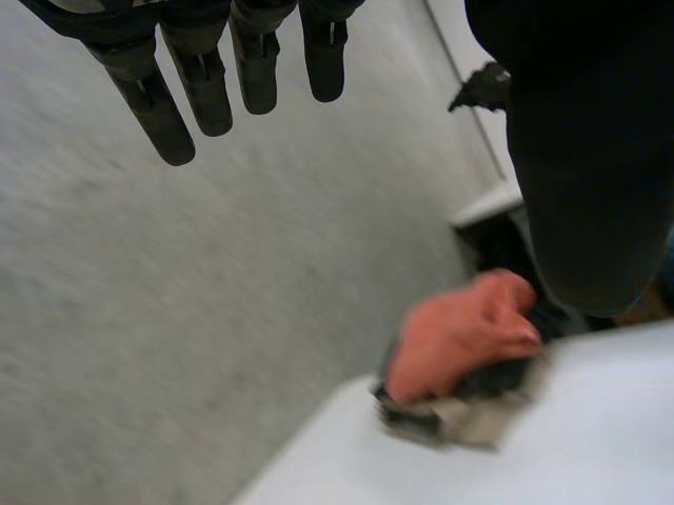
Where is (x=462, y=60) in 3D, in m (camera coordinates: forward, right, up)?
(2.394, 0.727, 1.142)

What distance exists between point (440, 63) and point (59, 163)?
221.1 centimetres

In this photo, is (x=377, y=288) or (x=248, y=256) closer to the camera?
(x=248, y=256)

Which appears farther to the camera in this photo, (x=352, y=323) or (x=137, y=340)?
(x=352, y=323)

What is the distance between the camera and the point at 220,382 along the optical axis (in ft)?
2.37

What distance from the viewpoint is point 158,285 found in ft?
2.27

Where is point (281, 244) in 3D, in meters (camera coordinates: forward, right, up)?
(0.943, -0.128, 0.026)

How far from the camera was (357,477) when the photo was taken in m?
0.58

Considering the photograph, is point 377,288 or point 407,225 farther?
point 407,225

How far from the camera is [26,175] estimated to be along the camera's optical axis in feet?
1.94

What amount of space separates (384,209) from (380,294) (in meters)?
0.31

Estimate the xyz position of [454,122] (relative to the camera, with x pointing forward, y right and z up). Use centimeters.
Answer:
(220.2, 62.1, 71.5)

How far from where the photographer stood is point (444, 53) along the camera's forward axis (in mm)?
2491

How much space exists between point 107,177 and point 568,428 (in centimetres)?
76.1

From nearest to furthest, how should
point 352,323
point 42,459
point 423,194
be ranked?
point 42,459
point 352,323
point 423,194

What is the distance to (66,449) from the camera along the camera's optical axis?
52.9 centimetres

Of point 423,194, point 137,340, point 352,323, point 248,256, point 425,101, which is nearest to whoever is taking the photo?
point 137,340

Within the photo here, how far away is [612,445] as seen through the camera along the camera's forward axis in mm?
430

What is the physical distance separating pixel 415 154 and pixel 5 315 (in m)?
1.46

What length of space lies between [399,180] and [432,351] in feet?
3.33

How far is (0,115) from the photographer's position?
59.0cm

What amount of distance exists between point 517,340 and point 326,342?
51.4 cm

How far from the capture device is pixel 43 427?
519 millimetres
